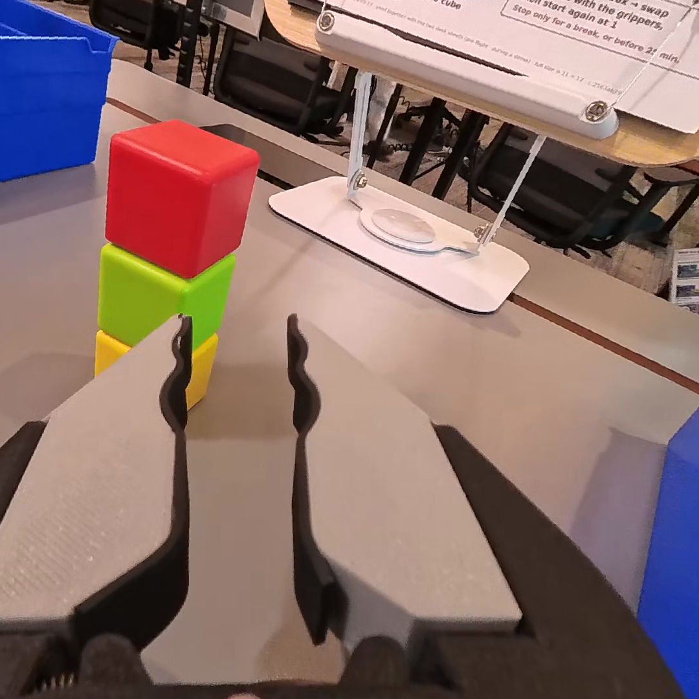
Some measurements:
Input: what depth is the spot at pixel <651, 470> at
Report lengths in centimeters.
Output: 34.8cm
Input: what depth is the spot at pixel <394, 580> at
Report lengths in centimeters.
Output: 6.9cm
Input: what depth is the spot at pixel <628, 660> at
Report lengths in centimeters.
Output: 6.6cm
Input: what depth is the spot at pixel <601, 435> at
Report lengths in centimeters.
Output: 36.1cm
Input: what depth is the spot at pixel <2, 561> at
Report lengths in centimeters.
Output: 6.0cm
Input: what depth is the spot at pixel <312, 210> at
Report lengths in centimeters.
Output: 49.9cm
